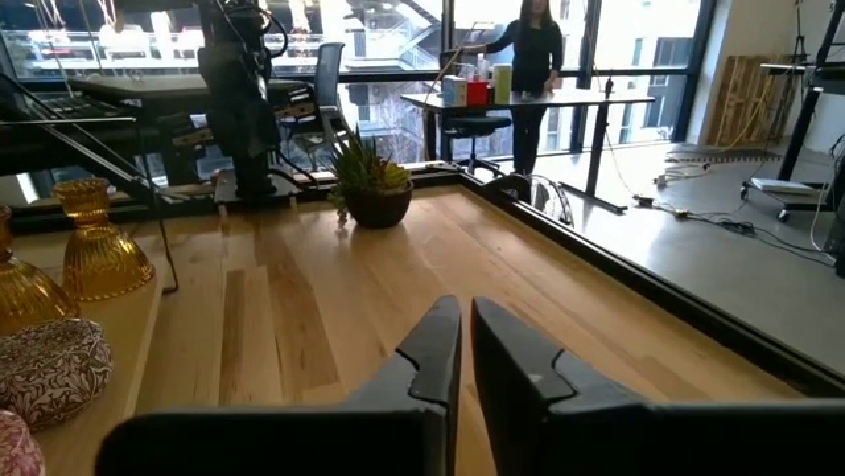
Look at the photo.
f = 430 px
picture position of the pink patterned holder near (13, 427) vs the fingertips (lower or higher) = lower
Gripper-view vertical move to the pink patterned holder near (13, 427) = down
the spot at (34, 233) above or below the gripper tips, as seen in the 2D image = above
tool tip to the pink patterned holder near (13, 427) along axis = 4.8 cm
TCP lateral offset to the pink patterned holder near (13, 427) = left 19.3 cm
